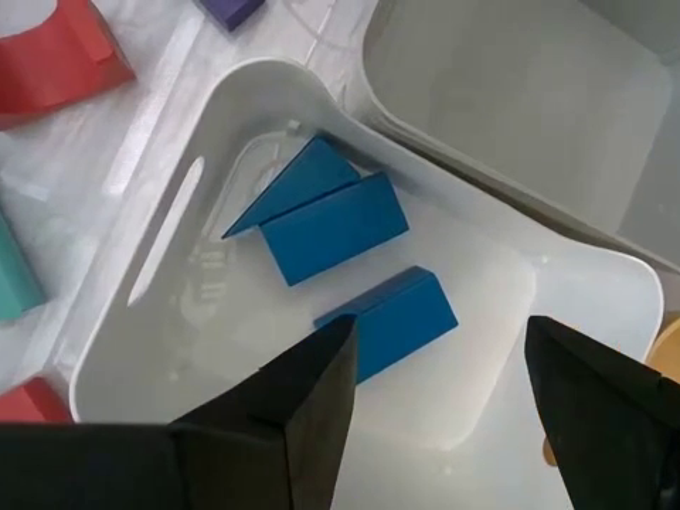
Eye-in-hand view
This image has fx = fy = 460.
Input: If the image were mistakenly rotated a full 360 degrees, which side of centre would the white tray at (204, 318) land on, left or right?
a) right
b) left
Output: b)
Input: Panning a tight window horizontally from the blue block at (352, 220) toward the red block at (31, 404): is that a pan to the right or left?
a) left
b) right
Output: a)
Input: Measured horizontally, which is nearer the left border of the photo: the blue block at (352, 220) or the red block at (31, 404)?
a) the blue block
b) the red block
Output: b)
